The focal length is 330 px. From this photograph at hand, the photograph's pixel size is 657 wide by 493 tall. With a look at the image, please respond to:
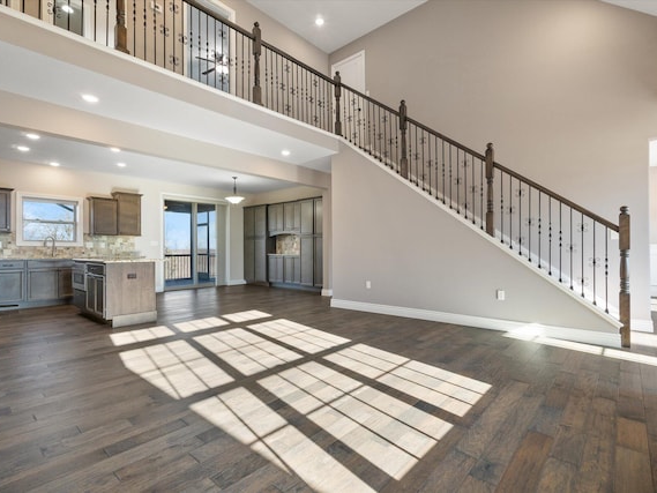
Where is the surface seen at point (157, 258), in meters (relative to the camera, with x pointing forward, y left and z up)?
(7.98, 4.09, -0.28)

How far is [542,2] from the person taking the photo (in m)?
4.85

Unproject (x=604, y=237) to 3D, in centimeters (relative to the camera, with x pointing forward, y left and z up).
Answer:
(437, -372, 12)

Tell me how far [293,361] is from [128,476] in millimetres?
1645

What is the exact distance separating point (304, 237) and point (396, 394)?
6.28 m

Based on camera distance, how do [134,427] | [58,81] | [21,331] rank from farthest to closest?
[21,331] → [58,81] → [134,427]

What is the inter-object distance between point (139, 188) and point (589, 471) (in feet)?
28.5

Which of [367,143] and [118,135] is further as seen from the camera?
[367,143]

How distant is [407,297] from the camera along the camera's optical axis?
5.05 meters

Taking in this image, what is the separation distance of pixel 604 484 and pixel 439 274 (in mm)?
3310

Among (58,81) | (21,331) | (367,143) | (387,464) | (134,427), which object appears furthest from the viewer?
(367,143)

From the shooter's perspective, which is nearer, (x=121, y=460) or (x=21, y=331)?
(x=121, y=460)

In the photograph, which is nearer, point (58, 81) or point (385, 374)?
point (385, 374)

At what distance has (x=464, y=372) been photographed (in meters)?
2.77

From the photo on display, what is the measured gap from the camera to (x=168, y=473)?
5.12 ft

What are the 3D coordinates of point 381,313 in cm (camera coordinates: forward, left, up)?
(530, -86, -108)

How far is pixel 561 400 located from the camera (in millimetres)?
2267

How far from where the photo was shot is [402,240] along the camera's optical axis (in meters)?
5.08

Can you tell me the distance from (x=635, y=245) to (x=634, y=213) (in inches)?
16.4

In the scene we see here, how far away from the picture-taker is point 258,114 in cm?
451

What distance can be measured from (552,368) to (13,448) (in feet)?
12.4

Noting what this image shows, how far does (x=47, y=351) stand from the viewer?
3455 mm

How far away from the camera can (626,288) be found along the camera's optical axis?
3517 mm
